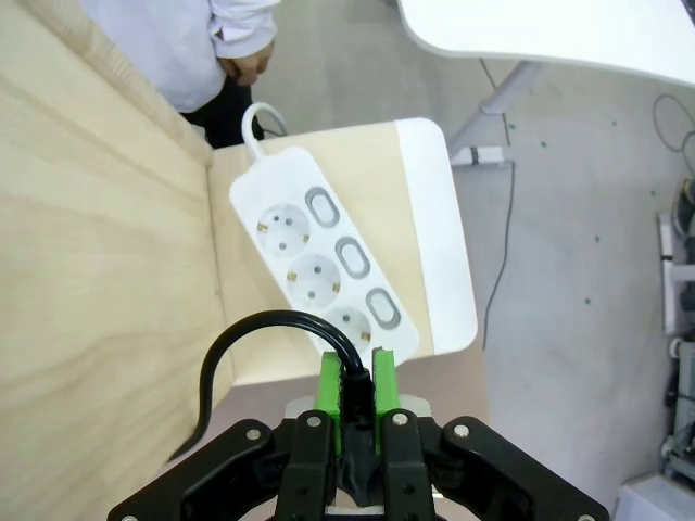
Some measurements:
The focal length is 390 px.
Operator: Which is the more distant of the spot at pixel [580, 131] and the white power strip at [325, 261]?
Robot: The spot at pixel [580, 131].
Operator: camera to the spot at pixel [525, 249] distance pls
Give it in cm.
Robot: 133.8 cm.
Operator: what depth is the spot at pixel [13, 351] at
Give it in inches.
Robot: 3.2 in.
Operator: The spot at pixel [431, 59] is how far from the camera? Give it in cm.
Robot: 135.4 cm.
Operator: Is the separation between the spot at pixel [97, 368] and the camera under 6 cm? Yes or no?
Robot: No.
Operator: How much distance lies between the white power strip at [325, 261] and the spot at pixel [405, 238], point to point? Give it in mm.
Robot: 80 mm.
